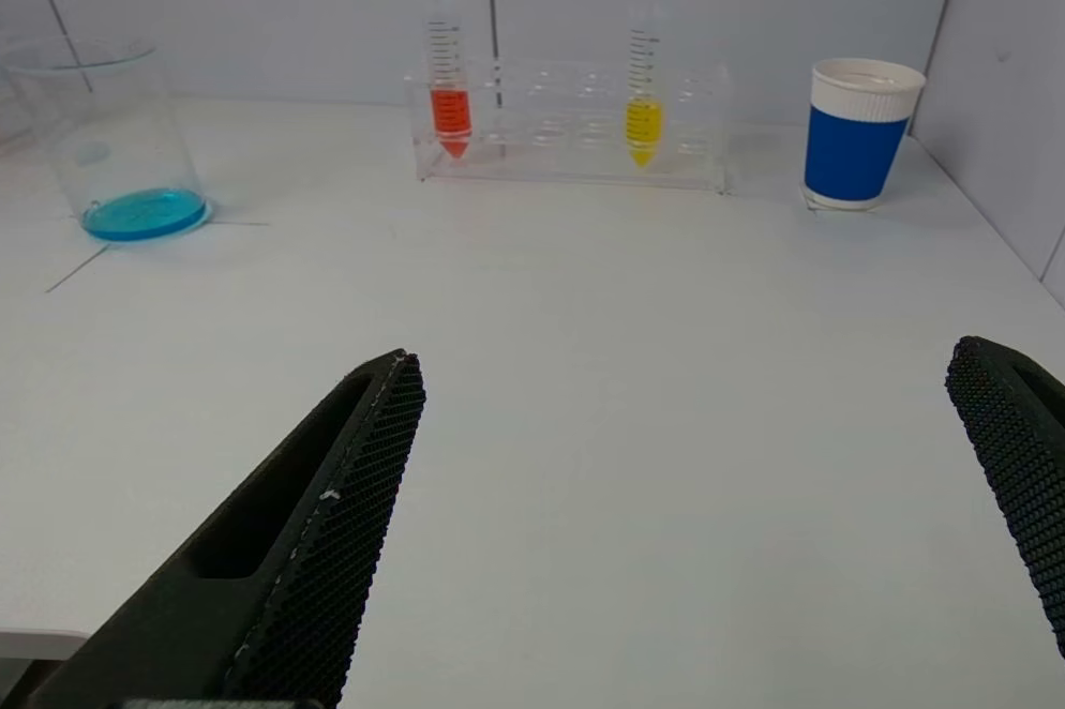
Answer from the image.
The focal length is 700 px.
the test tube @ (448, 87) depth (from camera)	51.5 centimetres
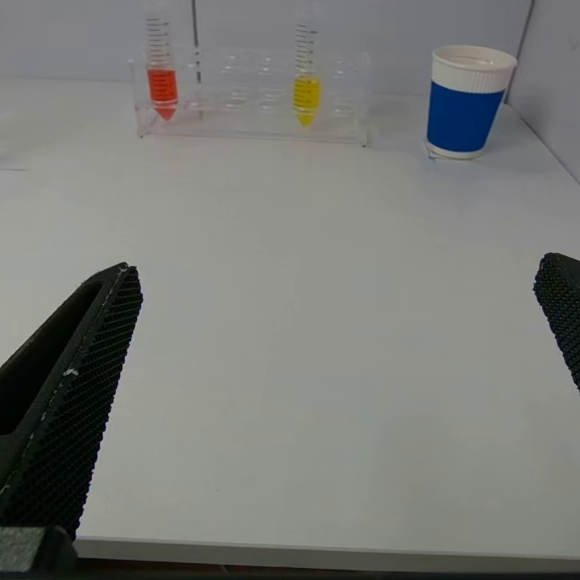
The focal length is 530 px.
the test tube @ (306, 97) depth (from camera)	52.0 centimetres
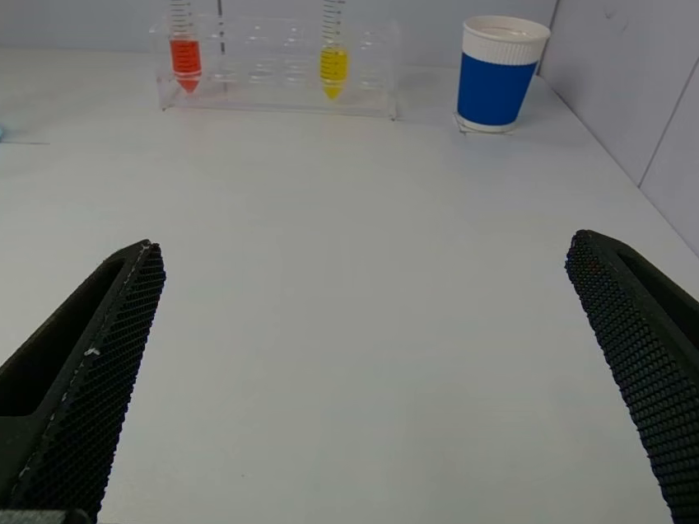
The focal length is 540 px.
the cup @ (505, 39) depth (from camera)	45.5 centimetres
